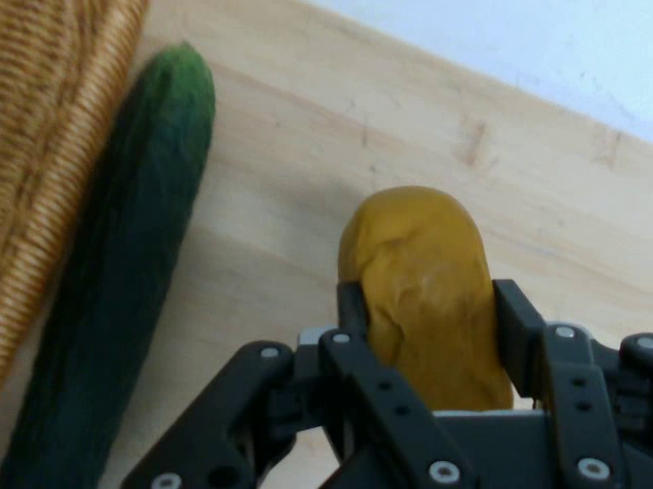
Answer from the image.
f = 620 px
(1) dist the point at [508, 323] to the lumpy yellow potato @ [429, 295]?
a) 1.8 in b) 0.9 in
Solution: b) 0.9 in
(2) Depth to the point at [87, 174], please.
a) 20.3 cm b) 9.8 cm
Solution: a) 20.3 cm
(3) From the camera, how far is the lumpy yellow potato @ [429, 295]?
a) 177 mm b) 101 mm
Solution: a) 177 mm
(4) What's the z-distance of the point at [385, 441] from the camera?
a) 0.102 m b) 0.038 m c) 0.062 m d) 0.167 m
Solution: a) 0.102 m
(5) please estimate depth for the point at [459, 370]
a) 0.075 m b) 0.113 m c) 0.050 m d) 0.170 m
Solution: d) 0.170 m
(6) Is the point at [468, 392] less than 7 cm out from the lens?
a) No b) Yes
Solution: a) No
